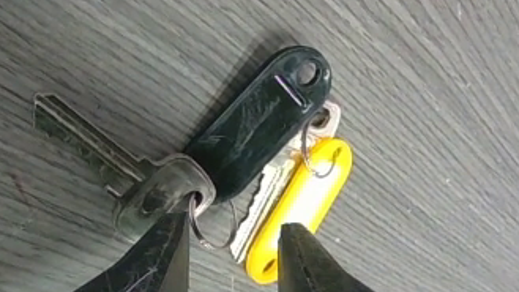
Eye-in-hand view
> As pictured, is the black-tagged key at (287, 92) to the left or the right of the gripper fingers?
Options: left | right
right
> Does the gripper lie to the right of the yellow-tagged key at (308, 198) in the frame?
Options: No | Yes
No
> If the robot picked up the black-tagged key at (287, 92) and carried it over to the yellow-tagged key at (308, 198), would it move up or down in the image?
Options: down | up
down
